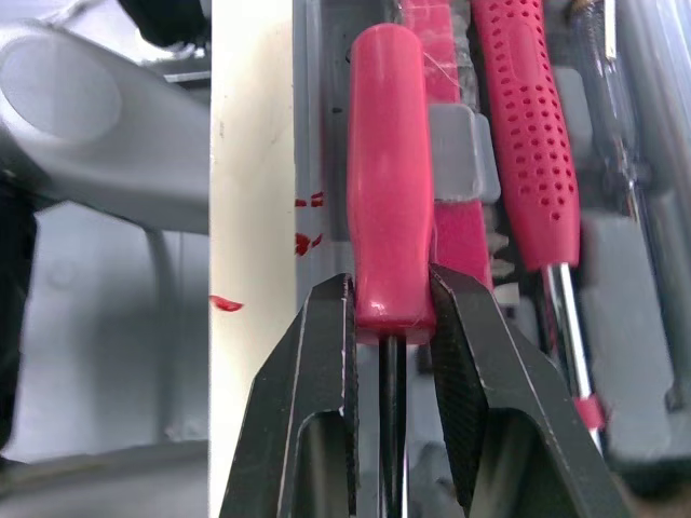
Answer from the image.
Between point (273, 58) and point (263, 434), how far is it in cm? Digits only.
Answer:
14.0
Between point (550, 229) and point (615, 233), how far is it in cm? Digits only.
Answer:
2.1
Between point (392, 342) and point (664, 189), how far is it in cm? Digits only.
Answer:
10.1
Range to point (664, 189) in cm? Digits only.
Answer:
12.4
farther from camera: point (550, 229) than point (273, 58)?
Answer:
no
